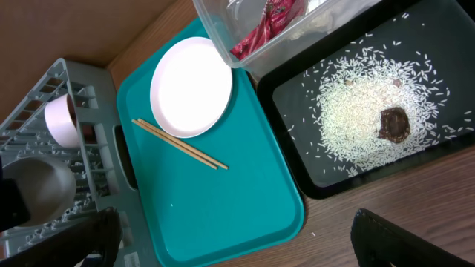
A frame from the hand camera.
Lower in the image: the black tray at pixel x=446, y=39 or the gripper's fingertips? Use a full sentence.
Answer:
In the image, the gripper's fingertips appear lower than the black tray at pixel x=446, y=39.
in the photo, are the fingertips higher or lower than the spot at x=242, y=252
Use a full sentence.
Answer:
The fingertips are higher in the photo.
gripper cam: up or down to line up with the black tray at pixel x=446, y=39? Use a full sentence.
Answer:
From the wrist cam's viewpoint, getting the tool on the black tray at pixel x=446, y=39 means going up.
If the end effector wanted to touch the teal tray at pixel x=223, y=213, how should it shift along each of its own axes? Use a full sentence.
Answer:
Move 21 mm to the left, 223 mm down and 241 mm forward.
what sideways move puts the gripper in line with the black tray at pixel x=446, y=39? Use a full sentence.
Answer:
The arm's lateral step to align the jaws with the black tray at pixel x=446, y=39 is 247 mm to the right.
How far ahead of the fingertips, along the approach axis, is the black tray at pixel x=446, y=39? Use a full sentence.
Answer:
Depth-wise, along the approach, the black tray at pixel x=446, y=39 lies in front of the fingers by 231 mm.
